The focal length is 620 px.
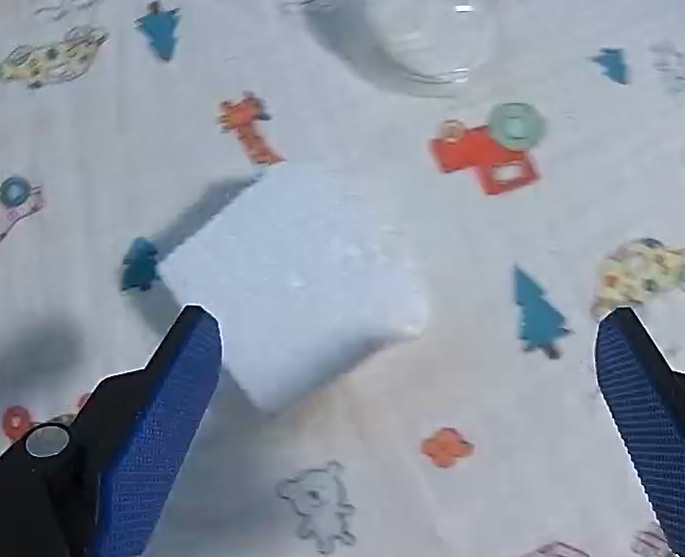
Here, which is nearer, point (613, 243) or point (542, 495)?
point (542, 495)

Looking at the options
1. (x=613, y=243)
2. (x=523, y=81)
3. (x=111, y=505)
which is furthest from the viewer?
(x=523, y=81)

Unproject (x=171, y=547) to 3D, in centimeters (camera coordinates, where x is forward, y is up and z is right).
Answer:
(17.0, -8.3, -5.3)

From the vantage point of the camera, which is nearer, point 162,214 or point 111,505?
point 111,505

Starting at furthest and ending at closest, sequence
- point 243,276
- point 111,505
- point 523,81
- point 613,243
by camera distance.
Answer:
point 523,81, point 613,243, point 243,276, point 111,505

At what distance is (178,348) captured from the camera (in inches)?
4.14

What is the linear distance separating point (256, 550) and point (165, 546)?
0.090 ft

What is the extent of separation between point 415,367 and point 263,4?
0.16 m

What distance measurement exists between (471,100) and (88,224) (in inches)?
5.81

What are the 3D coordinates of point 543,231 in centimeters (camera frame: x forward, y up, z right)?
(20.4, 1.5, 6.9)

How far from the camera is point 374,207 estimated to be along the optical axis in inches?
8.13

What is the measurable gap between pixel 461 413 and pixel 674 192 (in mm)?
118

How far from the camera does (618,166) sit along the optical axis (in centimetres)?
21.2

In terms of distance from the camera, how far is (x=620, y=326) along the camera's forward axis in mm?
103

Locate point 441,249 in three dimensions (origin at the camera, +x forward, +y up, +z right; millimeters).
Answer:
(202, 10, 33)

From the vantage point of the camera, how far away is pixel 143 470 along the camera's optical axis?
8.6 cm

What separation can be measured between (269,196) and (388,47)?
0.09 m

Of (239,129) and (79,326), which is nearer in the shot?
(79,326)

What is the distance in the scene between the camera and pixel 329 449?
0.595 feet

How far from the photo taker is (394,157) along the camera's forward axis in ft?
0.70

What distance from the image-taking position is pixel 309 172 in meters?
0.18

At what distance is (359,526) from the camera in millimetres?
174

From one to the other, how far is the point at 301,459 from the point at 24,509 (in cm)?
11.8
